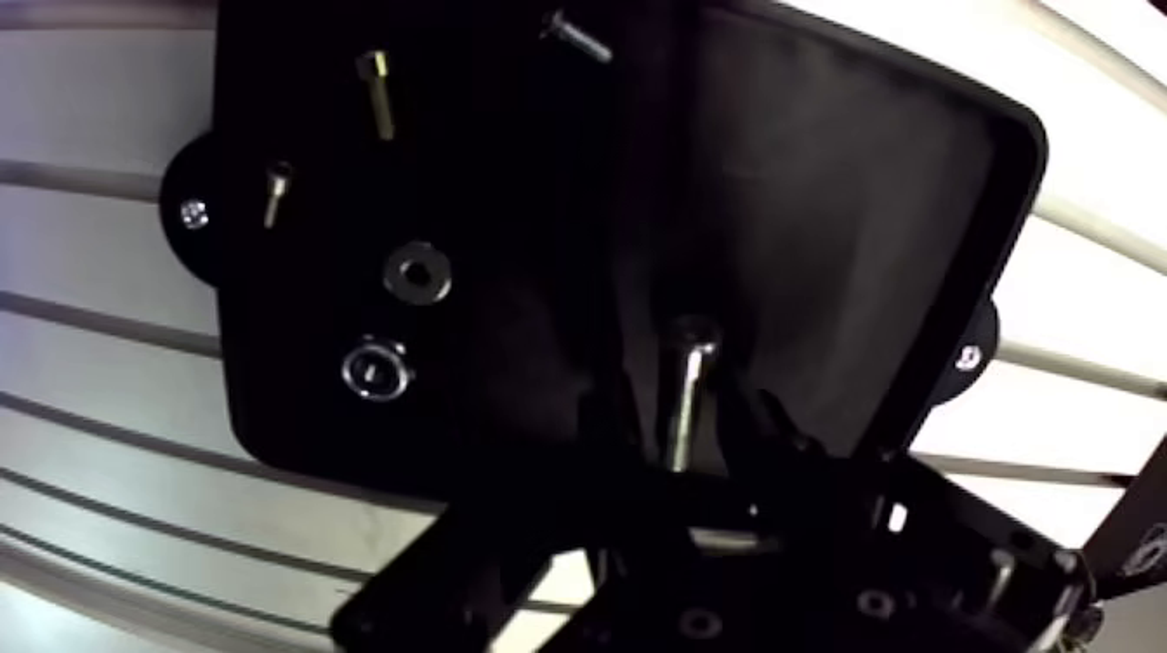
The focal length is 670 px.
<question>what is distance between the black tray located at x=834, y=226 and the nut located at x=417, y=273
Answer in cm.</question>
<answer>About 10.6 centimeters</answer>
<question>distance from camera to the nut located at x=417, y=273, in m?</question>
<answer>About 0.165 meters</answer>
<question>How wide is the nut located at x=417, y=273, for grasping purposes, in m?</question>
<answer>About 0.017 meters</answer>
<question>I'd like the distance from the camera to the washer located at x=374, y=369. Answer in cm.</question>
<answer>About 17.5 centimeters</answer>
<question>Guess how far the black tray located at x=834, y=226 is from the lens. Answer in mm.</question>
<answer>About 158 millimeters</answer>
